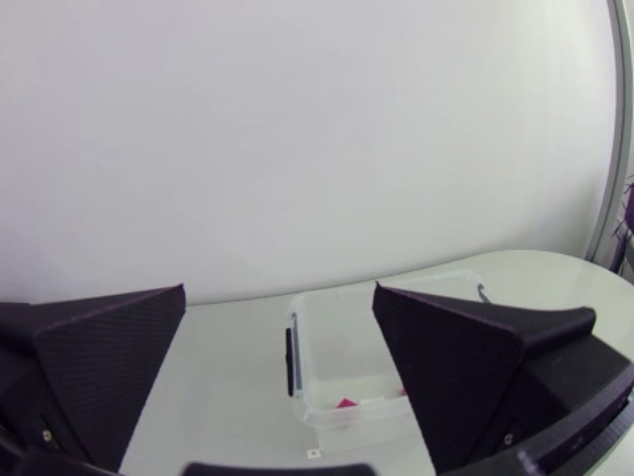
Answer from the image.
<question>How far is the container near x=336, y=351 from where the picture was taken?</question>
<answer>around 43.0 centimetres</answer>
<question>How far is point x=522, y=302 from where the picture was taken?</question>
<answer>around 57.8 centimetres</answer>
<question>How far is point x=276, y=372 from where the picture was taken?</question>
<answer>around 47.8 centimetres</answer>
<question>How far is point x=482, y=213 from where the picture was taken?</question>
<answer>around 72.8 centimetres</answer>
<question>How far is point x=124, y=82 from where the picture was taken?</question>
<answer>around 39.6 centimetres</answer>
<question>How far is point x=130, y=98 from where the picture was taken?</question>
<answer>around 41.3 centimetres</answer>
